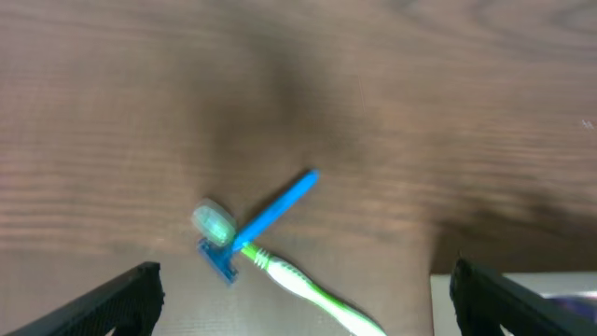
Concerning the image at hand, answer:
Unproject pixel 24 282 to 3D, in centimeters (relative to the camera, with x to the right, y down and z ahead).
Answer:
(-21.2, 8.7, 23.0)

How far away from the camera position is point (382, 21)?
323 millimetres

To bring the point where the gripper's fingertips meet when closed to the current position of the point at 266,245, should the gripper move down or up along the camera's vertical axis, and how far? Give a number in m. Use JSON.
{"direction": "down", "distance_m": 0.032}

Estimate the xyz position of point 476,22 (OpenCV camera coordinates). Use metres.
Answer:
(0.197, -0.165, 0.339)

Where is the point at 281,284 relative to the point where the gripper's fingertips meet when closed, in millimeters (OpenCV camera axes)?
(-16, 61, 152)

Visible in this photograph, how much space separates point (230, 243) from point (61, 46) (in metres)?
0.239

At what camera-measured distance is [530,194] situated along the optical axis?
0.990 ft

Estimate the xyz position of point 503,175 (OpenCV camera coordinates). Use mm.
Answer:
(203, 7, 303)

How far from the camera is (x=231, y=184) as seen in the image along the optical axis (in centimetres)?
26.7

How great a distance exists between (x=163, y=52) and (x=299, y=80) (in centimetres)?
13.1

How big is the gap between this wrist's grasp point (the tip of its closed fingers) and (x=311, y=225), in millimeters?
173

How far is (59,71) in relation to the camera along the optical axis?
269mm

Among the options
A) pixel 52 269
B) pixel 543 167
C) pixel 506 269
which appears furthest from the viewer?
pixel 543 167

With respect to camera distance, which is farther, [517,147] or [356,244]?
[517,147]

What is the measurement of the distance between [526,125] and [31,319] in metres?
0.479

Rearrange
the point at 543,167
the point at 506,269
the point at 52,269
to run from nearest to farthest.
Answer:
the point at 52,269, the point at 506,269, the point at 543,167

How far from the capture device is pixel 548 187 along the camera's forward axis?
1.005 ft

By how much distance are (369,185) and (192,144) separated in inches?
6.51

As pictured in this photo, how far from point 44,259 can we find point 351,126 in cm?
28.0

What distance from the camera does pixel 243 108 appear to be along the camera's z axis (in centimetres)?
28.3

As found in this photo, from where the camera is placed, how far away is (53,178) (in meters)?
0.249

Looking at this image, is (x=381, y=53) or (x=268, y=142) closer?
(x=268, y=142)

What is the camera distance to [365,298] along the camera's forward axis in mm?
260

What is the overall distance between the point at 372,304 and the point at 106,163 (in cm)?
25.8

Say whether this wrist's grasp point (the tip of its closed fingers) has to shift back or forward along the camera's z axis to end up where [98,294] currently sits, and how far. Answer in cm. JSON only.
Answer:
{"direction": "back", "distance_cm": 2.4}

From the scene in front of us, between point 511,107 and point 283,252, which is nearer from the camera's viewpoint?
point 283,252

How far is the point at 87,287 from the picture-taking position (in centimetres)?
23.5
